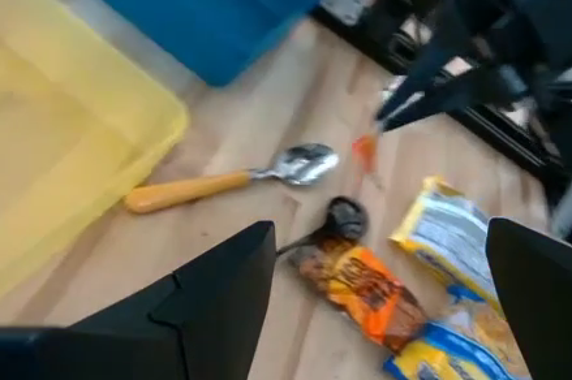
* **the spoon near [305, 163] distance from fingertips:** 11.7 inches
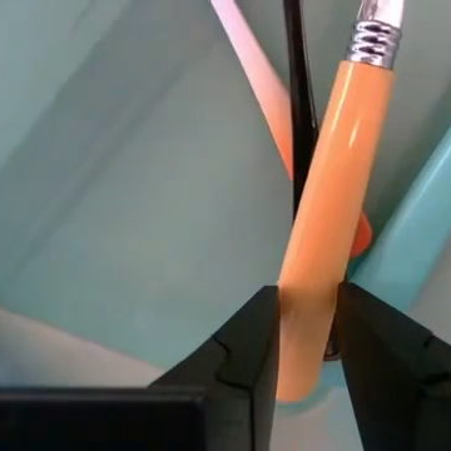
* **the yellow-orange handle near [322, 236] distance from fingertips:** 0.8 inches
